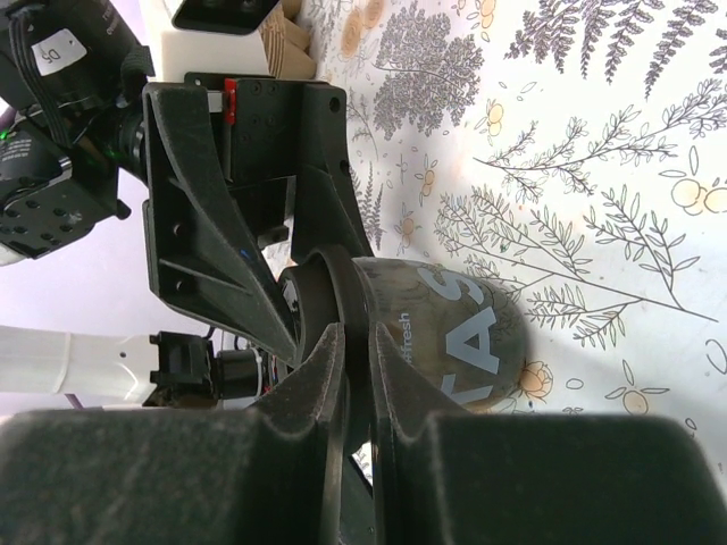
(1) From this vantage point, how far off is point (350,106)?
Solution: roughly 38.3 cm
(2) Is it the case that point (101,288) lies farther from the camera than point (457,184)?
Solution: yes
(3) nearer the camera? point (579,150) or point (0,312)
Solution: point (579,150)
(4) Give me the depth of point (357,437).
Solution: roughly 15.9 cm
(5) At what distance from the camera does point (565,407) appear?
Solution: roughly 19.0 cm
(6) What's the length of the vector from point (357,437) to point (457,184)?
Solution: roughly 15.8 cm
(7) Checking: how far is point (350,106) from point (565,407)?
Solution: roughly 29.6 cm
